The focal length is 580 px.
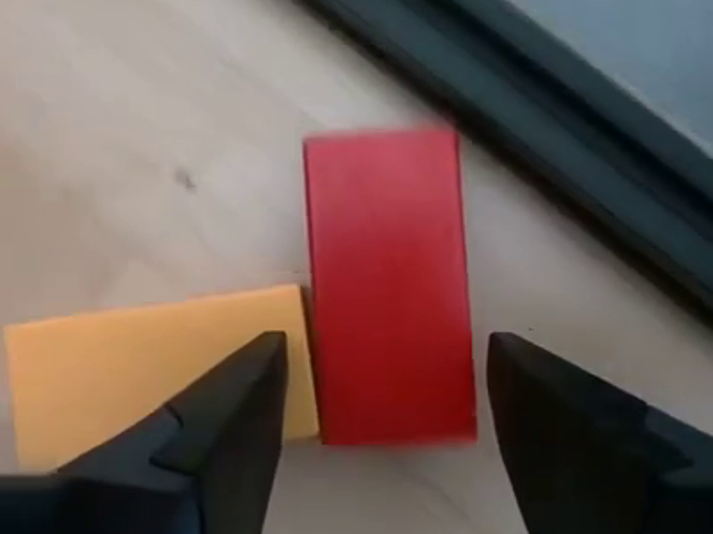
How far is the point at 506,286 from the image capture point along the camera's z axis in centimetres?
11.4

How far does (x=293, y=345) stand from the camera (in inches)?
4.11

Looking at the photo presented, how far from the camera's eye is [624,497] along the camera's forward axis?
0.216ft

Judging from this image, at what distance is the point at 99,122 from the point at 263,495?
3.07 inches

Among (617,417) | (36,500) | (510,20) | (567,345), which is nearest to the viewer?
(36,500)

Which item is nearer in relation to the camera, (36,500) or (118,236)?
(36,500)

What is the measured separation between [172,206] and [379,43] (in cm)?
5.1

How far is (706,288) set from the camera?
0.10 metres

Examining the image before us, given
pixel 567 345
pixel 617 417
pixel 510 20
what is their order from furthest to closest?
pixel 567 345 > pixel 510 20 > pixel 617 417

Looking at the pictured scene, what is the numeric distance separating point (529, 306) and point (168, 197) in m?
0.07

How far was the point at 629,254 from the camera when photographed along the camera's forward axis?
113mm

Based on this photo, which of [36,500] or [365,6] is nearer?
[36,500]

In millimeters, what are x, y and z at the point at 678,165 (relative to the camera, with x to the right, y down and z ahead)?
(52, -17, 96)

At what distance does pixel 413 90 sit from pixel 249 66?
33 mm

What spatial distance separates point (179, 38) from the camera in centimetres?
11.2

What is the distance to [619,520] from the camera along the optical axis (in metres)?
0.07

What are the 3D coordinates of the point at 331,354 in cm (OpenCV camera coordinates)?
(-0.4, 1.5, 10.0)

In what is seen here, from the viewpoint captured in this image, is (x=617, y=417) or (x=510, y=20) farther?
(x=510, y=20)

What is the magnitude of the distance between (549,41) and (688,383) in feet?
0.23

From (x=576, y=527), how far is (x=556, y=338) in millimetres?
44

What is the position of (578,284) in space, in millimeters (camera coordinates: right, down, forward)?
(43, 3, 114)

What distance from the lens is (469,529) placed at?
11.6cm

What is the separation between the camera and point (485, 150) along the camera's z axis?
113mm
